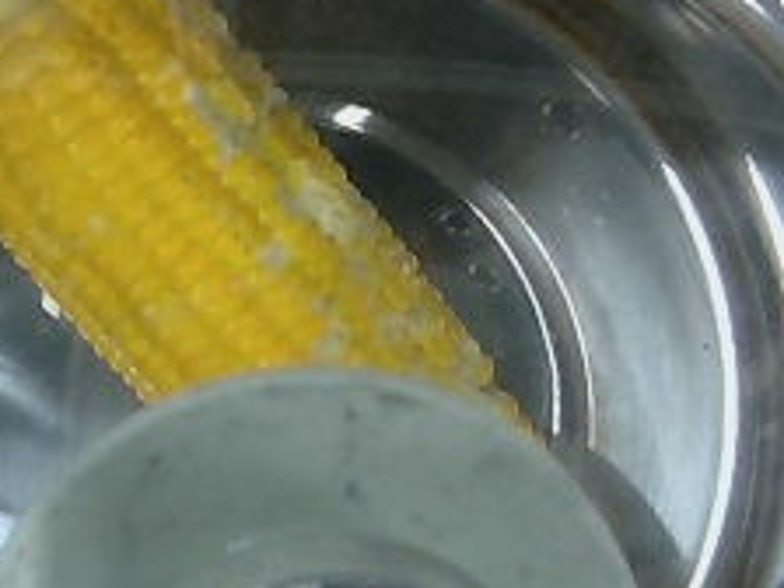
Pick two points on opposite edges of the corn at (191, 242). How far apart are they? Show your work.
Real size ≈ 4.9 cm
Endpoints: (81, 330), (320, 141)
Size in the image = √((320 − 81)² + (330 − 141)²) = 305 px
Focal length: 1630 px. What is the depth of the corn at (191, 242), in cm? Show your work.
Distance from the camera = focal length × real size ÷ size in the image = 1630 × 4.9 ÷ 305 = 26.2 cm
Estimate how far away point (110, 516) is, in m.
0.160
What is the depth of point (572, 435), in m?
0.293
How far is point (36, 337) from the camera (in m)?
0.304
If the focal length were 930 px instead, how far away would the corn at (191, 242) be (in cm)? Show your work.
Distance from the camera = focal length × real size ÷ size in the image = 930 × 4.9 ÷ 305 = 14.9 cm
